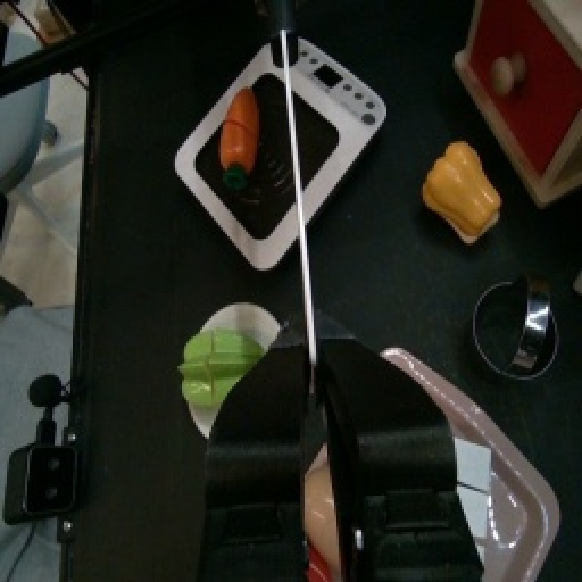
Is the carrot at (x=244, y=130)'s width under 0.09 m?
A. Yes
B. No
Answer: A. Yes
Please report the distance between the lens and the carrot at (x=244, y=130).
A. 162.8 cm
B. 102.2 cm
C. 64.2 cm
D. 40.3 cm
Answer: D. 40.3 cm
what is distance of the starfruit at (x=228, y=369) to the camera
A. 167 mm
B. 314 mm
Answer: B. 314 mm
